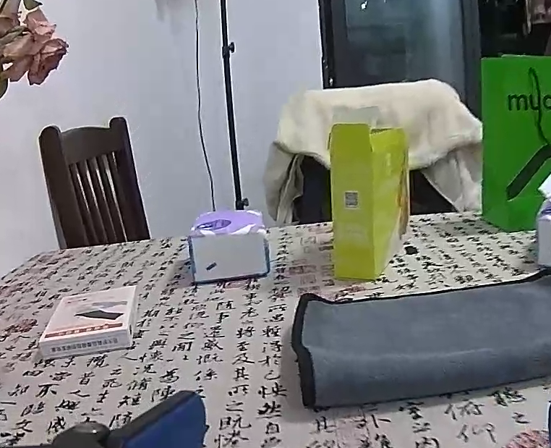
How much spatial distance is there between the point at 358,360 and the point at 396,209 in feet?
1.199

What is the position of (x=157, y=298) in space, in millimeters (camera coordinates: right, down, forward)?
(-146, 89, 651)

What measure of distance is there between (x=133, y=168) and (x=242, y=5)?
3.258ft

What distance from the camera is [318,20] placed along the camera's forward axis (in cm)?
209.4

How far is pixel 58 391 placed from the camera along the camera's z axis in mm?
432

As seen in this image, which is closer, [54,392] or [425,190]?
[54,392]

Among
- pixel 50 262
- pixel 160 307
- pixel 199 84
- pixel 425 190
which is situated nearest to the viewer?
pixel 160 307

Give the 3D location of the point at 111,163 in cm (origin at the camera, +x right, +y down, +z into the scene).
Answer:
(-42.5, -15.6, 134.4)

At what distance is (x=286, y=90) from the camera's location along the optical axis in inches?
83.61

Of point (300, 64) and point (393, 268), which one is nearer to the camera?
point (393, 268)

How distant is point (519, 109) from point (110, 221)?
0.954 meters

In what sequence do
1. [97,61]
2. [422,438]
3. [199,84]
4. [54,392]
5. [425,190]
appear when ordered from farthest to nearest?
[199,84], [425,190], [97,61], [54,392], [422,438]

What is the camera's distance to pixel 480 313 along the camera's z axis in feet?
1.518

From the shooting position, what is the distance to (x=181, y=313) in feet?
1.937

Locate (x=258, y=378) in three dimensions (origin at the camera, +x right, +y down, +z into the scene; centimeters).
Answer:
(-1.6, 12.4, 42.5)

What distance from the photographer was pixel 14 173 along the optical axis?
922 mm

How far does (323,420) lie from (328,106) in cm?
134.7

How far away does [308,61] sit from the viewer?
83.37 inches

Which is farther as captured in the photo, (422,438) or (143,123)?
(143,123)

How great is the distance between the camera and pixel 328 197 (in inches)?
64.32

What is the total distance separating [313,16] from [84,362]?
6.228 ft

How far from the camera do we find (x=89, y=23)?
128.0 cm

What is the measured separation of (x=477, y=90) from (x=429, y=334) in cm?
203.3
